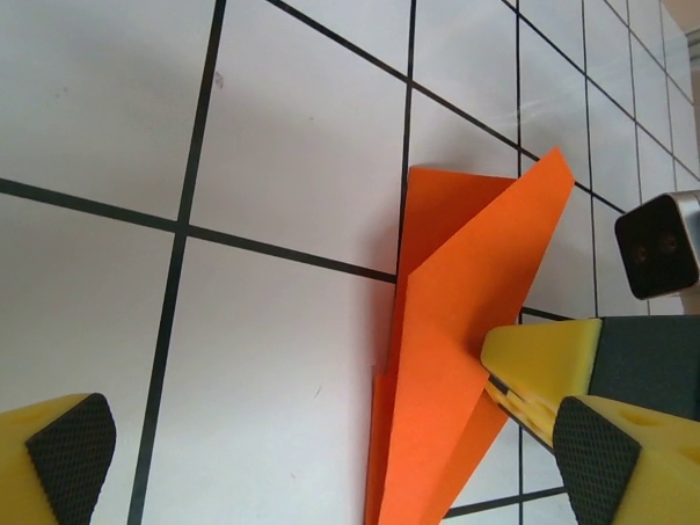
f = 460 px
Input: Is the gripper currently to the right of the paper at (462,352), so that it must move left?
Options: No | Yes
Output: No
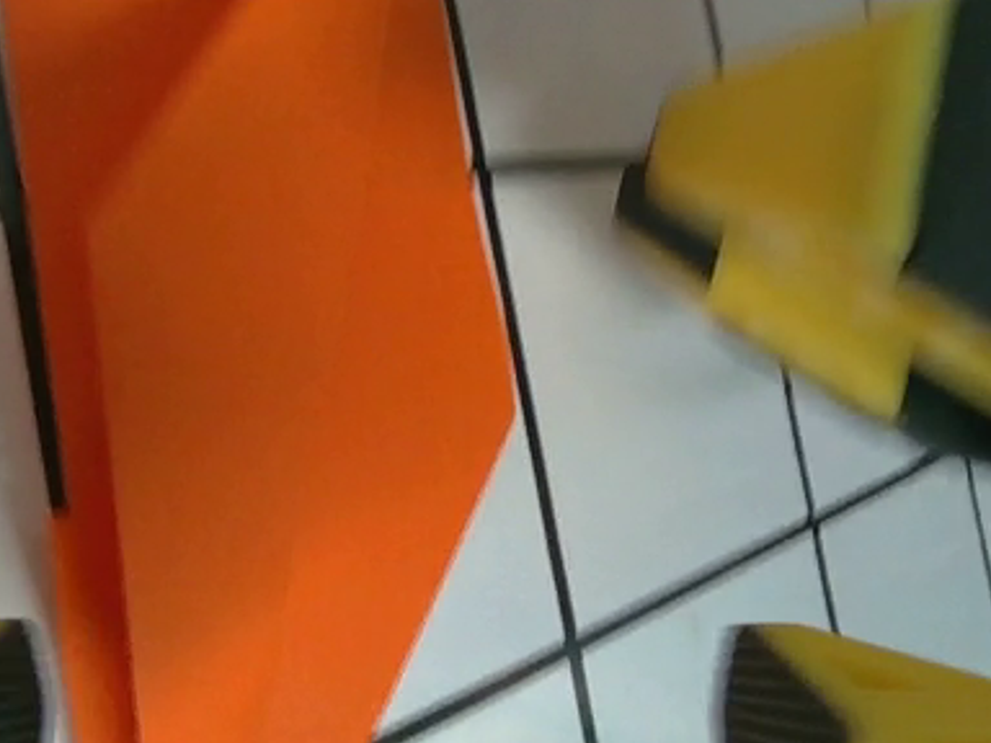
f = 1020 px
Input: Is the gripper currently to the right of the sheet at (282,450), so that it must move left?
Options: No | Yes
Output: Yes
